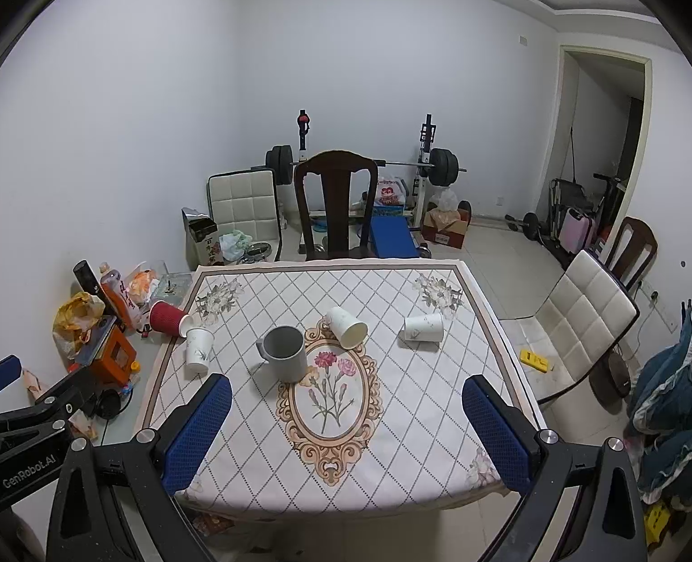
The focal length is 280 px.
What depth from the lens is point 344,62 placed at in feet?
5.65

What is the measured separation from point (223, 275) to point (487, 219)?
2.82 m

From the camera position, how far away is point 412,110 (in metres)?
2.03

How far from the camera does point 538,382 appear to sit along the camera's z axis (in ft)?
2.74

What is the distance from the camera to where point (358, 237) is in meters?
2.26

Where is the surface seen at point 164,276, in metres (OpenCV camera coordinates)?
(-0.612, -0.025, 0.797)

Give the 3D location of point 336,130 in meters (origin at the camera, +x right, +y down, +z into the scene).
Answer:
(-0.077, -1.282, 2.123)

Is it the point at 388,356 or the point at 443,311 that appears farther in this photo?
the point at 443,311

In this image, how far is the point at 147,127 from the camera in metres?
0.76

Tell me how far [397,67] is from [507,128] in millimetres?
1227

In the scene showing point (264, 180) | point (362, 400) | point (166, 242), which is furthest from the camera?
point (264, 180)

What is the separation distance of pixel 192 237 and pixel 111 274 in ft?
2.19

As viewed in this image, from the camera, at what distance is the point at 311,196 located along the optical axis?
2.50m

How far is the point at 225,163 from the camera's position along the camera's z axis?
5.402ft

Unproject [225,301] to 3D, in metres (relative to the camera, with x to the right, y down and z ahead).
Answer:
(-0.346, 0.054, 0.745)

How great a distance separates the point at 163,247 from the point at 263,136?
5.041 feet

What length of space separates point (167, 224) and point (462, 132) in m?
2.45

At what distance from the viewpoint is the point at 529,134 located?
6.924 ft

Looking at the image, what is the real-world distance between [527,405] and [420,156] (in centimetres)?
211.4

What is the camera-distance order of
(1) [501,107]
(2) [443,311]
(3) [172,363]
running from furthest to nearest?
(1) [501,107] > (2) [443,311] > (3) [172,363]

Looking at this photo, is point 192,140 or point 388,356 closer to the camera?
point 388,356

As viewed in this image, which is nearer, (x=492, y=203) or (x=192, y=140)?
(x=192, y=140)

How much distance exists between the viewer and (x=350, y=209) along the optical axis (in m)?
2.41
